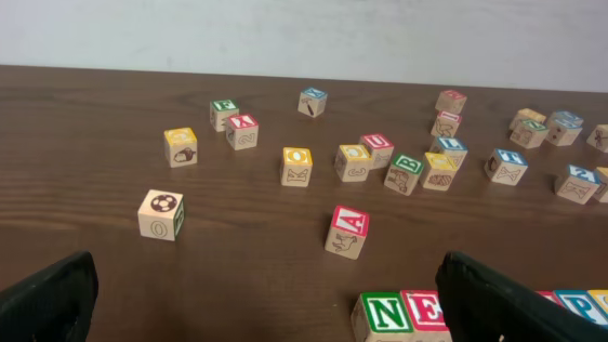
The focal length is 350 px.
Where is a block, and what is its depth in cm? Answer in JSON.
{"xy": [161, 210], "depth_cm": 28.8}
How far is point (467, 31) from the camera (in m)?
0.61
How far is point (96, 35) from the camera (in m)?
0.55
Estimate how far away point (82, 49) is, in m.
0.56
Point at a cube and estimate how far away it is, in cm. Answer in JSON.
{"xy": [181, 140], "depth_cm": 37.4}
